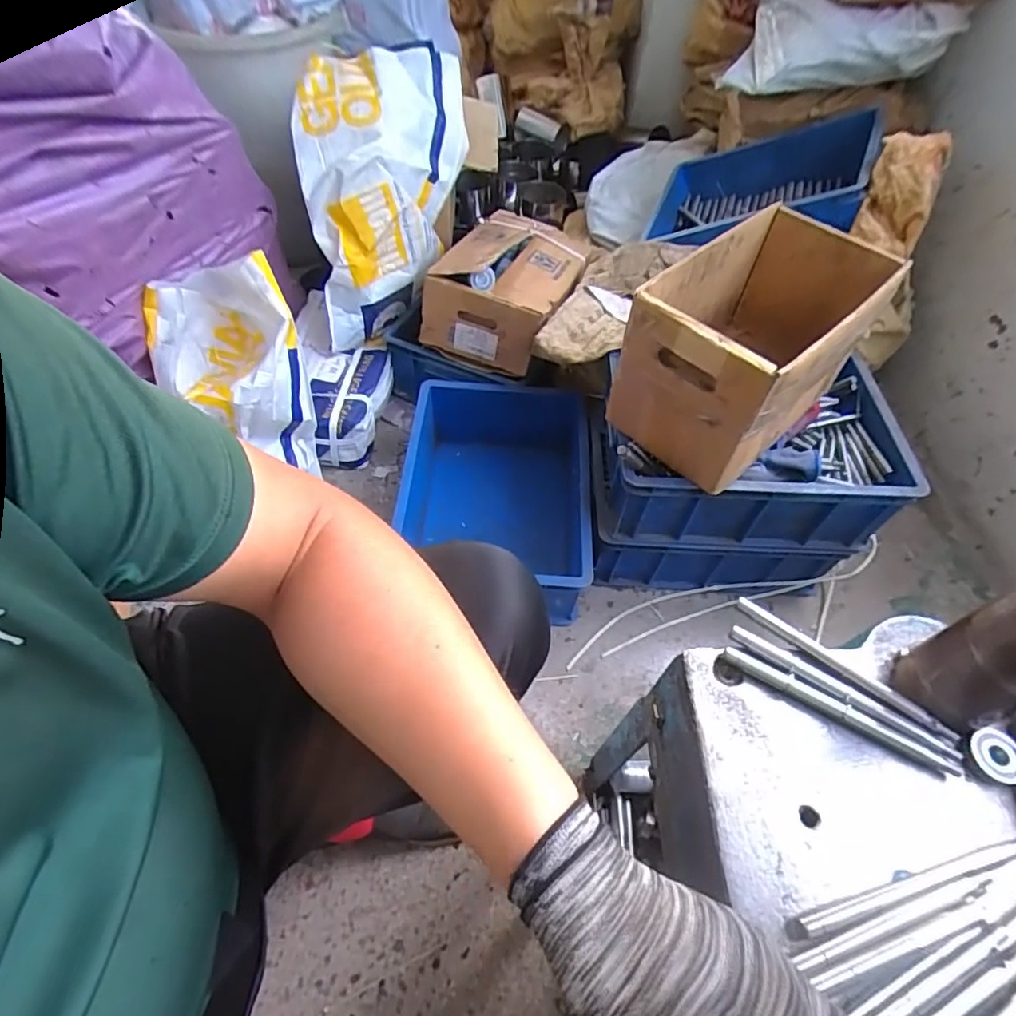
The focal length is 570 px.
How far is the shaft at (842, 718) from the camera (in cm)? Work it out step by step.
Opposite edges: (723, 650), (959, 775)
True size ~ 19.3 cm
Size in pixels = sqrt((959 - 723)**2 + (775 - 650)**2) = 267 px
Distance = focal length * true size / size in pixels = 570 * 19.3 / 267 = 41.2 cm
